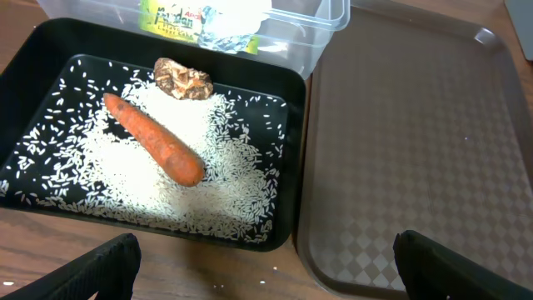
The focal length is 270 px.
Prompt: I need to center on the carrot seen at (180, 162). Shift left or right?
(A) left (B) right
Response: A

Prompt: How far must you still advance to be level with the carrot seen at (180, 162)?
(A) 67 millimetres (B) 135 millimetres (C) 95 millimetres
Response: B

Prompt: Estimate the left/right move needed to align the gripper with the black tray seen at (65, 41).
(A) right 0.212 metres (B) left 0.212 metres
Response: B

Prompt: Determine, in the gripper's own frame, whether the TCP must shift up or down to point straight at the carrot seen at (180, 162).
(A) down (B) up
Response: A

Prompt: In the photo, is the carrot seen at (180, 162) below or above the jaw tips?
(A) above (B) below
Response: A

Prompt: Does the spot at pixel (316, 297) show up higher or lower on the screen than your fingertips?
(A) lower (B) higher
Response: A

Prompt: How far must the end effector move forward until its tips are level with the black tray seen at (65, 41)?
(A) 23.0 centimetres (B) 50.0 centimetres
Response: A

